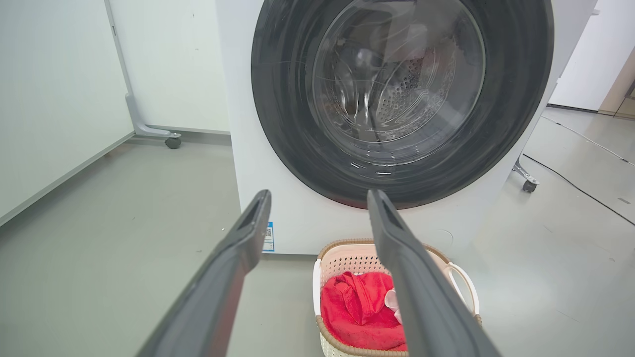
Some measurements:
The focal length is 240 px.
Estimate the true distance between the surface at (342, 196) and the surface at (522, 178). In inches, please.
~49.1 inches
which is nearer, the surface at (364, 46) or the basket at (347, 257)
The surface at (364, 46) is nearer the lens.
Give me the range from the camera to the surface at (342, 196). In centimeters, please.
Its depth is about 52.5 centimeters.
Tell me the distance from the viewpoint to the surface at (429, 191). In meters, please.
Roughly 0.511 meters from the viewpoint.
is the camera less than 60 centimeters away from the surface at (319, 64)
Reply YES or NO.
YES
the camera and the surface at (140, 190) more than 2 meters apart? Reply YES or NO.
NO
